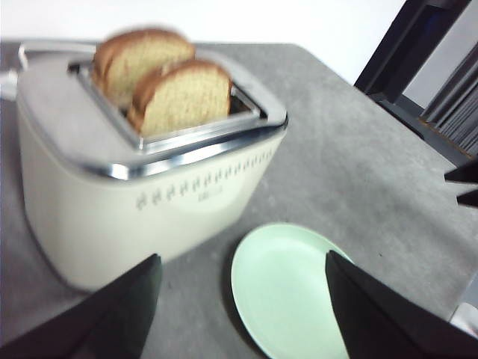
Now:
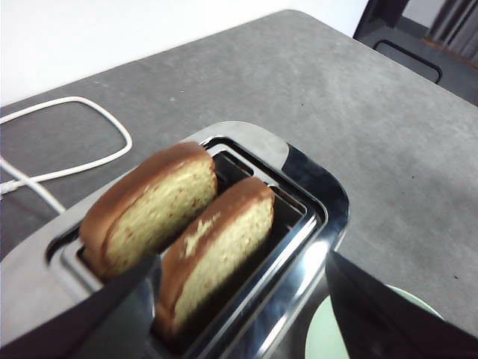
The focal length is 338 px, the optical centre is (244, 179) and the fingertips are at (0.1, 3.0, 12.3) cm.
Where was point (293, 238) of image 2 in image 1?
[240, 117]
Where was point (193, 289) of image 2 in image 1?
[160, 107]
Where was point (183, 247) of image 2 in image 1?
[160, 70]
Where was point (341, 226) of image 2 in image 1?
[277, 124]
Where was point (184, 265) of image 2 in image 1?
[158, 78]
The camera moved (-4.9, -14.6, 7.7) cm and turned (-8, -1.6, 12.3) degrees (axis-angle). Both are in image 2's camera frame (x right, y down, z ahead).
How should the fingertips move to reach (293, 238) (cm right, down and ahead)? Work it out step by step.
Same point in image 1: (240, 117)
Lens distortion: small
Corrected for the turn = (240, 117) rotated by (8, 1.6, -12.3) degrees = (231, 68)
Parallax in y = 68 - 238 = -170 px
Pixels from centre = 68 - 179 = -111 px
Depth = (focal length * move down - pixels from centre * move ahead) / parallax = (338 * (-14.6) - (-111) * 7.7) / (-170) = (-4934.8 - (-854.7)) / (-170) = -4080.1 / (-170) = 24.0 cm
Right of the camera = (x - centre x) * depth / focal length = (293 - 244) * 24.0 / 338 = 3.5 cm
Down from the camera = (y - centre y) * depth / focal length = (238 - 179) * 24.0 / 338 = 4.2 cm
Offset = (right, down, depth) - fingertips = (3.5, 4.2, 24.0) - (0.1, 3.0, 12.3) = (3.4, 1.2, 11.7) cm
Between the fingers? no
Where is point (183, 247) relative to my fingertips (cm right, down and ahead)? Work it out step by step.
Same point in image 1: (160, 70)
Lens distortion: small
Corrected for the turn = (160, 70) rotated by (8, 1.6, -12.3) degrees = (138, 37)
Parallax in y = 37 - 247 = -210 px
Pixels from centre = 37 - 179 = -142 px
Depth = (focal length * move down - pixels from centre * move ahead) / parallax = (338 * (-14.6) - (-142) * 7.7) / (-210) = (-4934.8 - (-1093.4)) / (-210) = -3841.4 / (-210) = 18.3 cm
Right of the camera = (x - centre x) * depth / focal length = (183 - 244) * 18.3 / 338 = -3.3 cm
Down from the camera = (y - centre y) * depth / focal length = (247 - 179) * 18.3 / 338 = 3.7 cm
Offset = (right, down, depth) - fingertips = (-3.3, 3.7, 18.3) - (0.1, 3.0, 12.3) = (-3.4, 0.7, 6.0) cm
Between the fingers? no
